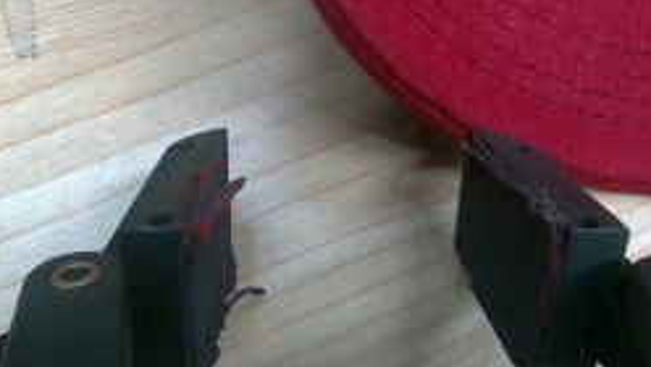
Prompt: Between pixel column 542, row 310 and pixel column 555, row 11, how far is it? Answer in mm. A rough figure will do. Leave out the unit.
Response: 81

Prompt: camera-to-pixel column 11, row 87 minus camera-to-pixel column 542, row 310? Answer in mm. A rough figure will do. Leave out the unit.
Response: 44

Prompt: Estimate the distance that separates pixel column 200, row 58 and pixel column 11, row 87. Answer in mm. A rough figure will do. Leave out the unit.
Response: 42

Prompt: What's the length of the vector from pixel column 463, row 182 to pixel column 444, row 176? Answer in mm. A rough figure will do. Leave out the unit.
Response: 27

Prompt: If you measured from the camera, would pixel column 200, row 58 or pixel column 463, row 182 be closer?
Response: pixel column 463, row 182

